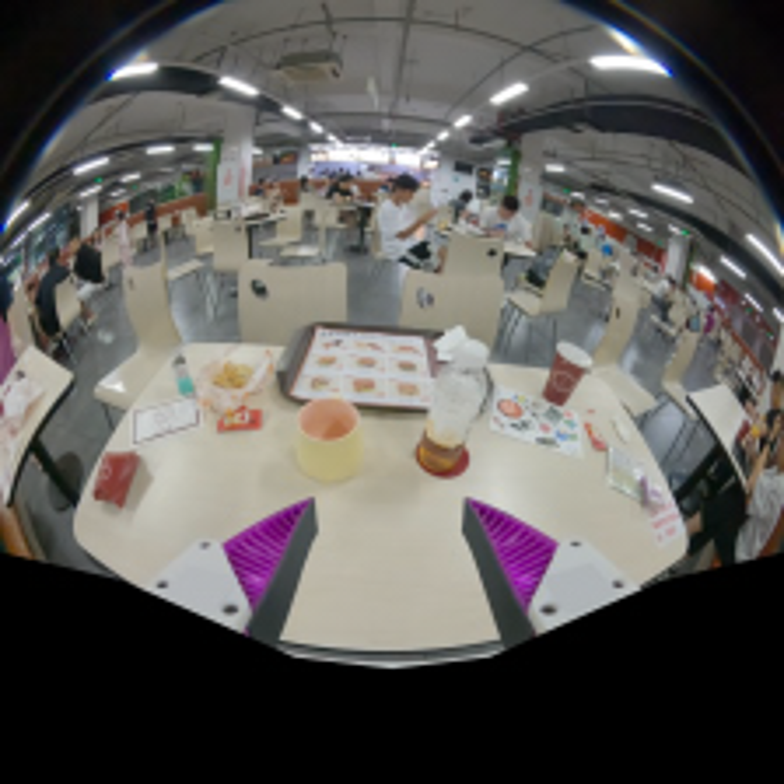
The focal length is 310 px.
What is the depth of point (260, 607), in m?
0.065
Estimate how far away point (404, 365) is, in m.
0.662
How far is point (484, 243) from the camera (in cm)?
165.9
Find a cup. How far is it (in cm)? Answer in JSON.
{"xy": [330, 446], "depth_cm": 37.8}
